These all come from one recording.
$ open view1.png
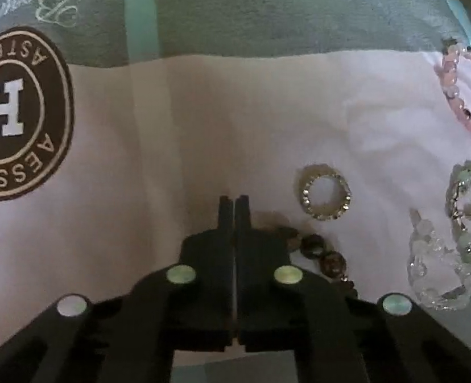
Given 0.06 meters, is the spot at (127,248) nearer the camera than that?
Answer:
nope
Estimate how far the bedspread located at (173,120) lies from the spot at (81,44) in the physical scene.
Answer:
0.058 meters
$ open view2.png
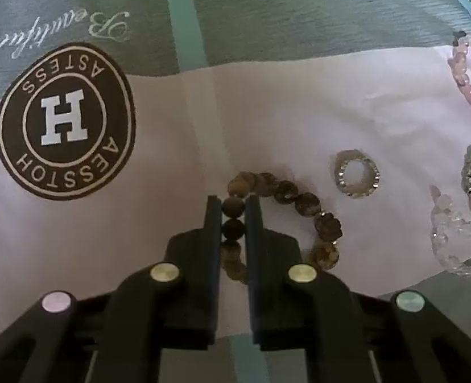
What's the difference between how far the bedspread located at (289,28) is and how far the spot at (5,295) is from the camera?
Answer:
0.029 meters
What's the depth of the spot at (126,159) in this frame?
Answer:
0.161 meters
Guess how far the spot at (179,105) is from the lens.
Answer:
0.165 meters
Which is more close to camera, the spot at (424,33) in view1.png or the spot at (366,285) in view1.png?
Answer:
the spot at (366,285) in view1.png
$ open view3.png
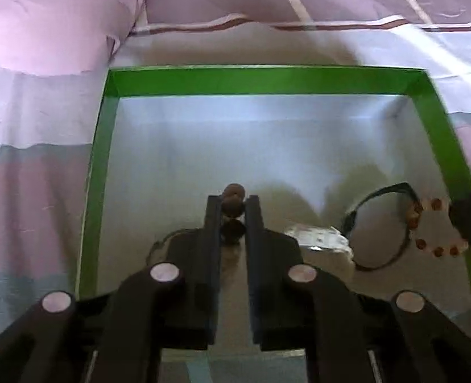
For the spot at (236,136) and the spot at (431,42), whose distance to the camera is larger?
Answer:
the spot at (431,42)
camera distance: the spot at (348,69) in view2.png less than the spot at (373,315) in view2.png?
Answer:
nope
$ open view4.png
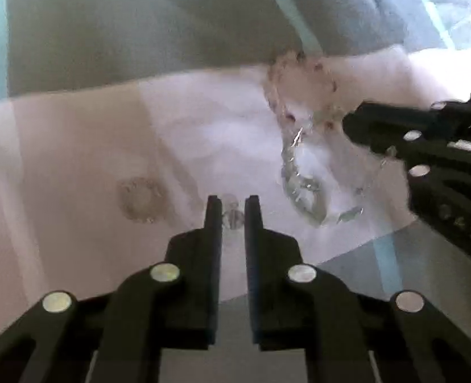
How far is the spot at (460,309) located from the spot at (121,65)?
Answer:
0.318 meters
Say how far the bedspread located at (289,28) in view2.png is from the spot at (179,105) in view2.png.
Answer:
0.075 meters
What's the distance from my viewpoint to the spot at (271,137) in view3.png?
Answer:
0.310 meters
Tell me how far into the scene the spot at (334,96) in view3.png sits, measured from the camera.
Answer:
0.291 meters
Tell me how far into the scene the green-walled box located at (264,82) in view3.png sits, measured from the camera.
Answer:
0.270 meters
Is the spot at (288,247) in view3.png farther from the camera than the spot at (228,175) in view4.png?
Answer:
nope
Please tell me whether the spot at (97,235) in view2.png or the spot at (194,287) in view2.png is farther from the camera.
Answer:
the spot at (97,235) in view2.png
